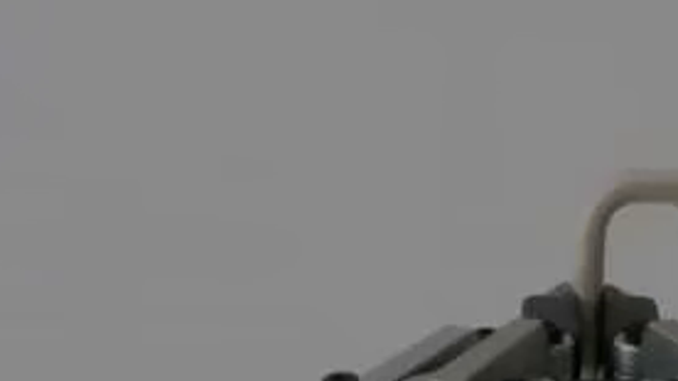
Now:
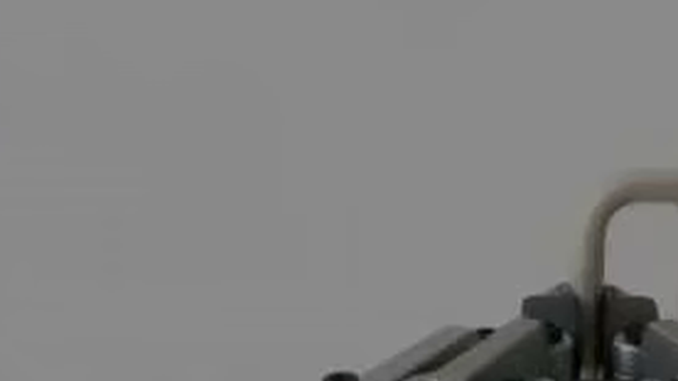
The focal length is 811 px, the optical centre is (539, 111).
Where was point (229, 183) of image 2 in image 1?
[280, 197]
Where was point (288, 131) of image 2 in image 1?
[339, 146]
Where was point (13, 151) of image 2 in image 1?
[70, 166]
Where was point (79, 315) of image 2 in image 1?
[132, 329]
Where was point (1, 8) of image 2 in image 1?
[61, 27]
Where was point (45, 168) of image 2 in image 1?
[101, 183]
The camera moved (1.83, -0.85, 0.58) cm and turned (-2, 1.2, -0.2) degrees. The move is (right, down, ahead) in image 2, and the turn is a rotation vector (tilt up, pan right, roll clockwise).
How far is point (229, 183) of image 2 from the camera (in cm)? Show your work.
Match in image 1: (280, 197)
Lens distortion: small
Without the rotation = (280, 197) rotated by (2, -1.2, 0.2) degrees = (262, 168)
Parallax in x = 262 − 229 = 33 px
Pixels from centre = 262 − 539 = -277 px
Depth = (focal length × move right − pixels from centre × move ahead) / parallax = (811 × 1.83 − (-277) × 0.58) / 33 = (1484.13 − (-160.66)) / 33 = 1644.79 / 33 = 49.8 cm
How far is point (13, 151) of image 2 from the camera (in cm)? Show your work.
Match in image 1: (70, 166)
Lens distortion: small
Without the rotation = (70, 166) rotated by (2, -1.2, 0.2) degrees = (48, 136)
Parallax in x = 48 − 13 = 35 px
Pixels from centre = 48 − 539 = -491 px
Depth = (focal length × move right − pixels from centre × move ahead) / parallax = (811 × 1.83 − (-491) × 0.58) / 35 = (1484.13 − (-284.78)) / 35 = 1768.91 / 35 = 50.5 cm
